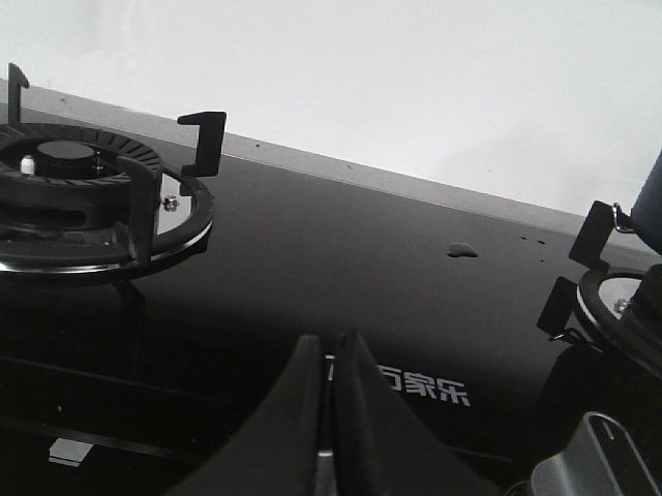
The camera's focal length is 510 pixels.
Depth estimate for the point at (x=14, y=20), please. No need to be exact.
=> Maybe 51 centimeters.
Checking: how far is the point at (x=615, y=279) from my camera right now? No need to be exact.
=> The depth is 39 centimeters.
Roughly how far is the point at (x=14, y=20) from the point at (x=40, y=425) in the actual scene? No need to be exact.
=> That's roughly 48 centimeters.
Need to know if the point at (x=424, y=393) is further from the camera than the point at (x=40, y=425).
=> yes
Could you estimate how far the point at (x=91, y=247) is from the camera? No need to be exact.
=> It's roughly 26 centimeters from the lens.
